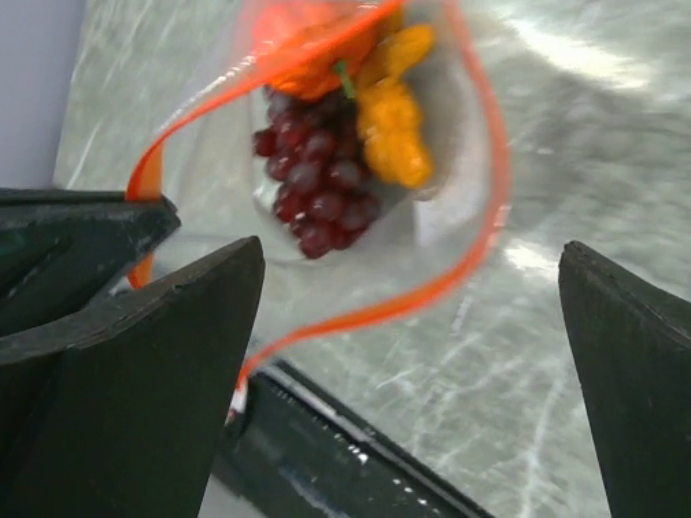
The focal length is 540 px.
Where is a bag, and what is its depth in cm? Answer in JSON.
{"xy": [343, 73], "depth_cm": 34.6}
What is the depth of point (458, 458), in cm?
39.5
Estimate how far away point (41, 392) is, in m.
0.066
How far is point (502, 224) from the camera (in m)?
0.368
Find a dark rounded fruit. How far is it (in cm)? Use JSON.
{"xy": [325, 206], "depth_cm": 33.8}
